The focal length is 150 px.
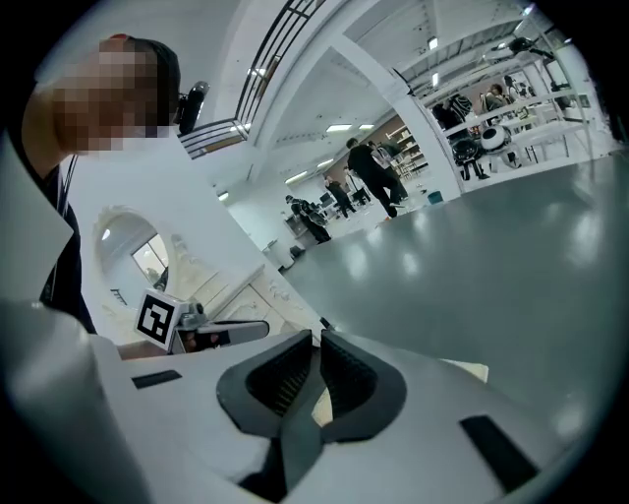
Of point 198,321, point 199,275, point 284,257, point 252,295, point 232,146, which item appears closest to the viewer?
point 198,321

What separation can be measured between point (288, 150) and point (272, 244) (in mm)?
2424

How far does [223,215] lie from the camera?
0.838 m

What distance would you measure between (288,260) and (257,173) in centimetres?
230.9

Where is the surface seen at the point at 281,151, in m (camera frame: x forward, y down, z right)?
(3.115, -2.502, -0.787)

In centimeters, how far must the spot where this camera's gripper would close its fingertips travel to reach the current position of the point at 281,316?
47.5

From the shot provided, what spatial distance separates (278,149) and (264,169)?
0.887 meters

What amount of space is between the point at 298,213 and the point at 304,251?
1.008 metres

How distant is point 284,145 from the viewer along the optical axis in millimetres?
2930

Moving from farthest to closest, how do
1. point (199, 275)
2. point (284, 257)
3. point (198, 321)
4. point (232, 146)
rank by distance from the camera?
point (284, 257) → point (232, 146) → point (199, 275) → point (198, 321)

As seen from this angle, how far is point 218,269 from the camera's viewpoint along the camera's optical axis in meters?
0.760

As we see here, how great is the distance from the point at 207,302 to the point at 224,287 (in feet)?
0.358

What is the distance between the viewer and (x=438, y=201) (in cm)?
171.5

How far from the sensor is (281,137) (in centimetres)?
273.2

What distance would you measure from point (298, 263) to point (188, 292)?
2.539 metres

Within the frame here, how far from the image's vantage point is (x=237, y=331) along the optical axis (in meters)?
0.189

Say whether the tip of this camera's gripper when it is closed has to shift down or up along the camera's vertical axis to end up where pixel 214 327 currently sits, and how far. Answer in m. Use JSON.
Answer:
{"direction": "down", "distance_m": 0.052}

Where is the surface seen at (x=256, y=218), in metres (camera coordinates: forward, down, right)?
(3.566, -0.938, -1.474)

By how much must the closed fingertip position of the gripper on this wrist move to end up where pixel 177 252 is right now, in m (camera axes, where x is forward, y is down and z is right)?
(0.527, -0.067, -0.728)

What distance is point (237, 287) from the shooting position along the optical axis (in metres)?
0.444

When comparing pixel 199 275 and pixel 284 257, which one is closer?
pixel 199 275

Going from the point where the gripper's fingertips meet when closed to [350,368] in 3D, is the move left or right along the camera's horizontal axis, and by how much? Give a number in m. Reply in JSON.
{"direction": "right", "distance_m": 0.028}

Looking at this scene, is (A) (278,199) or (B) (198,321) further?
(A) (278,199)

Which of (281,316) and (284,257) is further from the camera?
(284,257)

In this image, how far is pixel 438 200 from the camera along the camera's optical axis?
1709mm

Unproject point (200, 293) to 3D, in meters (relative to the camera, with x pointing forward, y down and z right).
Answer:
(0.604, 0.187, -0.551)

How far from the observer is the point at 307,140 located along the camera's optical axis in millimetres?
3333
